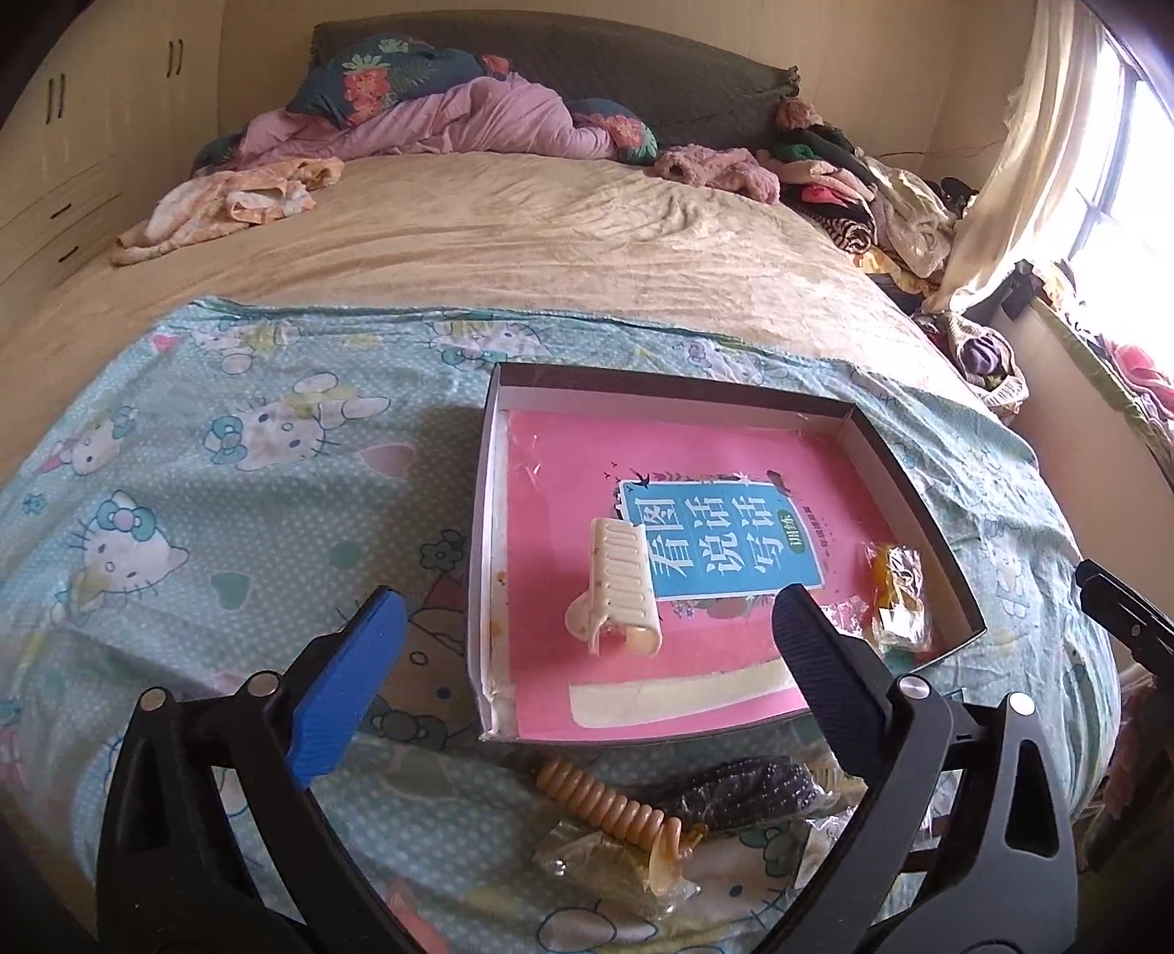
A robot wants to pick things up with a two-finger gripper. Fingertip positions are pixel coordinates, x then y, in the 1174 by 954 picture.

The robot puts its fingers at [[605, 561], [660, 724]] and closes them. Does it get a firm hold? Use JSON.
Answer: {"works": false, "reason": "finger_hits_object"}

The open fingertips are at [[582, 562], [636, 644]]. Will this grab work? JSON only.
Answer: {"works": false, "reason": "too_narrow"}

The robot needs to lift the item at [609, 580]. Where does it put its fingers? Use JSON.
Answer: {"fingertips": [[556, 604], [657, 600]]}

